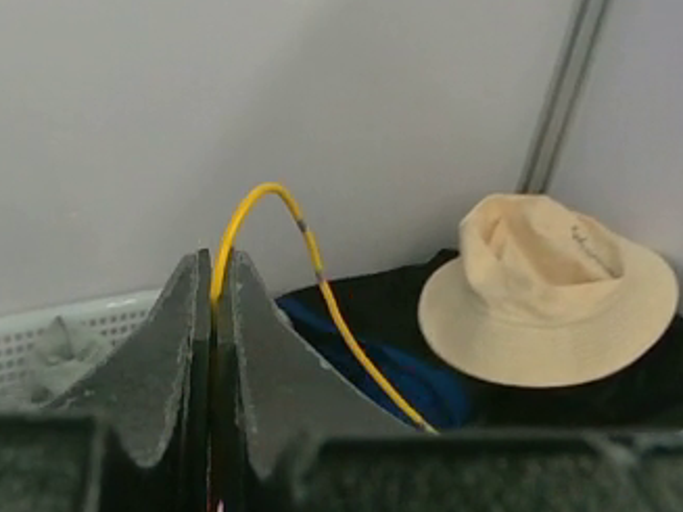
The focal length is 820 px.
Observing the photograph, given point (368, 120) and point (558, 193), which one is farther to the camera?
point (558, 193)

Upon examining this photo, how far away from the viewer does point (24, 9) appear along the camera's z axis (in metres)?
0.624

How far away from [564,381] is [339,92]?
35.8 cm

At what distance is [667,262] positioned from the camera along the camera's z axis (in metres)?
0.959

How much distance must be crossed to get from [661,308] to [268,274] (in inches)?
16.20

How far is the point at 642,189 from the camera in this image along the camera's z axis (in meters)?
0.963

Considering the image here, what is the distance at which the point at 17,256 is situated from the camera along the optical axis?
758 millimetres

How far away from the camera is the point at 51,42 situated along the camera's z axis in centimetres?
65.2

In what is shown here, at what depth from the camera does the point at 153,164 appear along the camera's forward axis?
778 millimetres

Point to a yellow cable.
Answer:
(272, 187)

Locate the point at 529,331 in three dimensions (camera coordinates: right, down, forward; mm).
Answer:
(179, 70, 839)

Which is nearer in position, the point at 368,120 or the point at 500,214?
the point at 368,120

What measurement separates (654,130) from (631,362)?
0.835ft

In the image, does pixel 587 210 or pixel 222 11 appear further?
pixel 587 210

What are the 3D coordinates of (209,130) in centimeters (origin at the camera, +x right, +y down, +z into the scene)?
(-13.0, -12.3, 78.9)

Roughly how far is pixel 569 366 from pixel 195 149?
16.54 inches

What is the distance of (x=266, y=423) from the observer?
76 millimetres

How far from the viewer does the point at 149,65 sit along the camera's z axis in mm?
713
